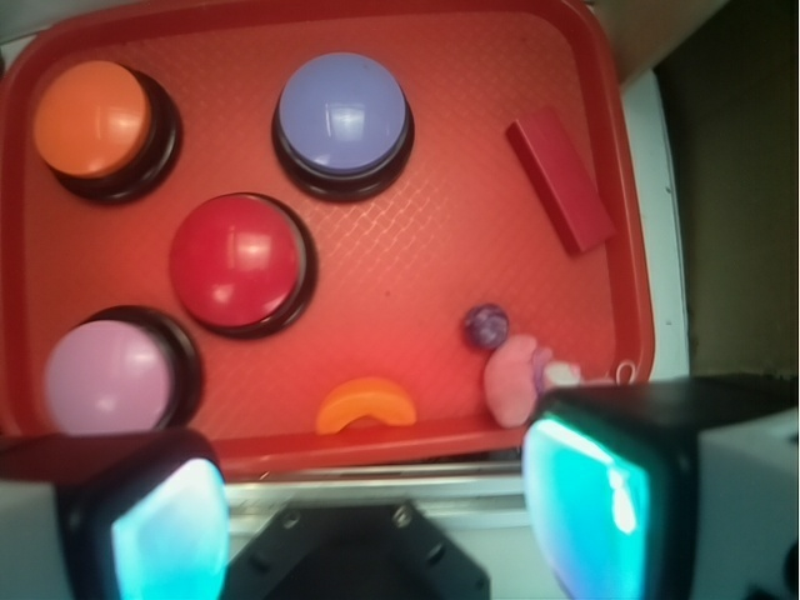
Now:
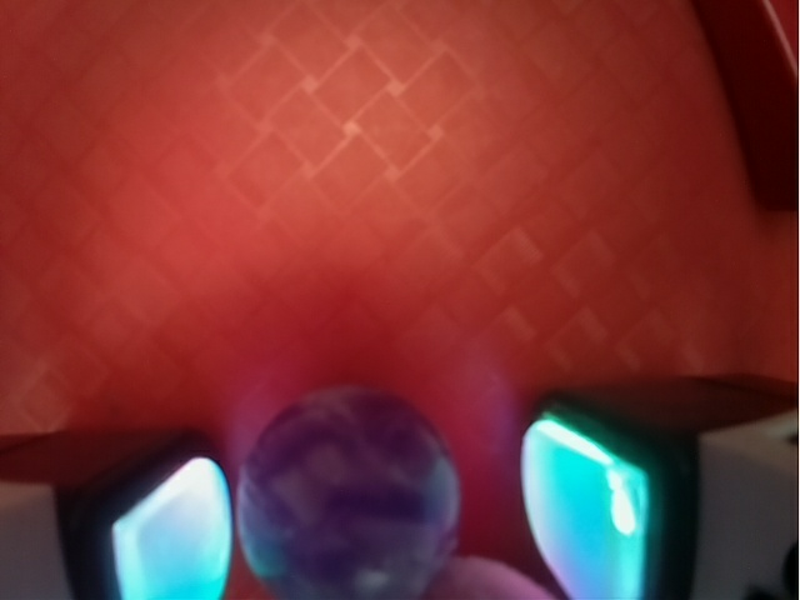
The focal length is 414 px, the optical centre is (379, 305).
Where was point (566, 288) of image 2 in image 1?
[522, 281]
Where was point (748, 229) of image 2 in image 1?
[567, 260]
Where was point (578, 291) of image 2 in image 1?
[525, 282]
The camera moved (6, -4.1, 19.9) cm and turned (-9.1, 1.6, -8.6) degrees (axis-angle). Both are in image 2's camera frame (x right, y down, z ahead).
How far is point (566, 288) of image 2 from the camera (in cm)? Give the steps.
Match in image 1: (522, 281)
Lens distortion: small
Corrected for the turn = (522, 281) rotated by (9.1, -1.6, 8.6) degrees = (519, 236)
Disparity in y = 236 - 288 = -52 px
Pixels from centre = 236 - 305 = -69 px
Depth = (focal length × move down - pixels from centre × move ahead) / disparity = (414 × (-4.1) - (-69) × 19.9) / (-52) = (-1697.4 - (-1373.1)) / (-52) = -324.3 / (-52) = 6.2 cm
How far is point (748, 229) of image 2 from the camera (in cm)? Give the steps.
Match in image 1: (567, 260)
Lens distortion: too large to triangulate
Depth ≈ 6.3 cm
